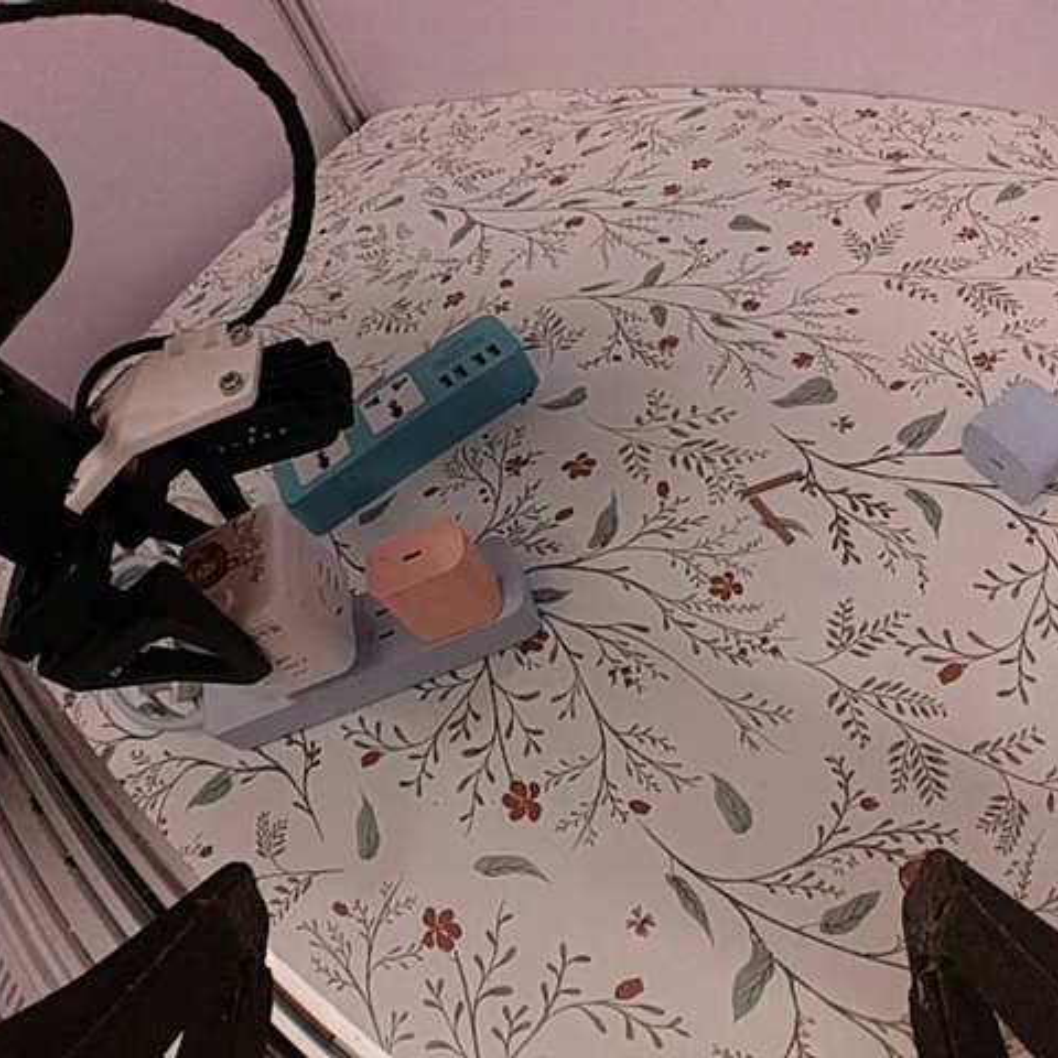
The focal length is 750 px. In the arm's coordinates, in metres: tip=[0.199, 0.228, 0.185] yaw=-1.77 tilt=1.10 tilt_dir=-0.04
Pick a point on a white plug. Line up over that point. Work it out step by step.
White plug: at (276, 596)
Where the gripper would land: (739, 961)
Offset right in the picture ≈ -0.141 m
Offset up in the picture ≈ 0.123 m
Picture right, in the arm's axes = (cos(yaw), sin(yaw)) = (cos(-1.77), sin(-1.77)) = (-0.198, -0.980)
Picture up, in the arm's axes = (-sin(yaw), cos(yaw)) = (0.980, -0.198)
Move = offset right · picture right + offset up · picture up = -0.141 · (-0.198, -0.980) + 0.123 · (0.980, -0.198) = (0.148, 0.114) m
Goal = tip + move = (0.199, 0.228) + (0.148, 0.114) = (0.347, 0.342) m
Distance to move = √(0.148² + 0.114²) = 0.187 m
Lined up to begin with (within 0.02 m)? 0.187 ≥ 0.02, so no
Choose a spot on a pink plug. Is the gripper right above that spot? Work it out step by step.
Pink plug: at (433, 578)
Where the gripper would land: (739, 961)
Offset right in the picture ≈ -0.092 m
Offset up in the picture ≈ 0.138 m
Picture right, in the arm's axes = (cos(yaw), sin(yaw)) = (cos(-1.77), sin(-1.77)) = (-0.198, -0.980)
Picture up, in the arm's axes = (-sin(yaw), cos(yaw)) = (0.980, -0.198)
Move = offset right · picture right + offset up · picture up = -0.092 · (-0.198, -0.980) + 0.138 · (0.980, -0.198) = (0.153, 0.063) m
Goal = tip + move = (0.199, 0.228) + (0.153, 0.063) = (0.352, 0.291) m
Distance to move = √(0.153² + 0.063²) = 0.165 m
Lined up (within 0.02 m)? 0.165 ≥ 0.02, so no
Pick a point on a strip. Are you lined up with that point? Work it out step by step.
Strip: at (386, 668)
Where the gripper would land: (739, 961)
Offset right in the picture ≈ -0.137 m
Offset up in the picture ≈ 0.127 m
Picture right, in the arm's axes = (cos(yaw), sin(yaw)) = (cos(-1.77), sin(-1.77)) = (-0.198, -0.980)
Picture up, in the arm's axes = (-sin(yaw), cos(yaw)) = (0.980, -0.198)
Move = offset right · picture right + offset up · picture up = -0.137 · (-0.198, -0.980) + 0.127 · (0.980, -0.198) = (0.152, 0.109) m
Goal = tip + move = (0.199, 0.228) + (0.152, 0.109) = (0.351, 0.337) m
Distance to move = √(0.152² + 0.109²) = 0.187 m
Lined up (within 0.02 m)? 0.187 ≥ 0.02, so no
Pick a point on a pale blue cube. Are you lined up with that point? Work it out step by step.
Pale blue cube: at (1021, 439)
Where the gripper would land: (739, 961)
Offset right in the picture ≈ 0.150 m
Offset up in the picture ≈ 0.179 m
Picture right, in the arm's axes = (cos(yaw), sin(yaw)) = (cos(-1.77), sin(-1.77)) = (-0.198, -0.980)
Picture up, in the arm's axes = (-sin(yaw), cos(yaw)) = (0.980, -0.198)
Move = offset right · picture right + offset up · picture up = 0.150 · (-0.198, -0.980) + 0.179 · (0.980, -0.198) = (0.146, -0.182) m
Goal = tip + move = (0.199, 0.228) + (0.146, -0.182) = (0.345, 0.046) m
Distance to move = √(0.146² + (-0.182)²) = 0.233 m
Lined up (within 0.02 m)? 0.233 ≥ 0.02, so no
